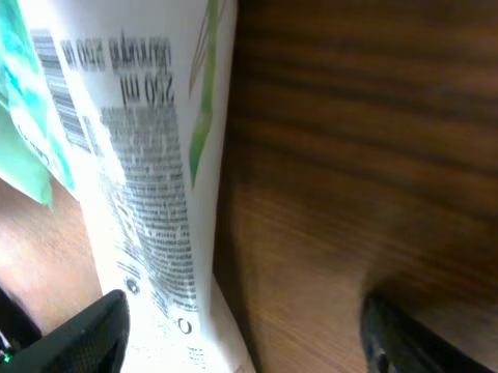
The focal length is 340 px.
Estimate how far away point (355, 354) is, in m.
0.104
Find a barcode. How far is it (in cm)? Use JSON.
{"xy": [42, 37], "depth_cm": 6.5}
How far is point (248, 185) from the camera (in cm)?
10.9
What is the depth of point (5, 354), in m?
0.395
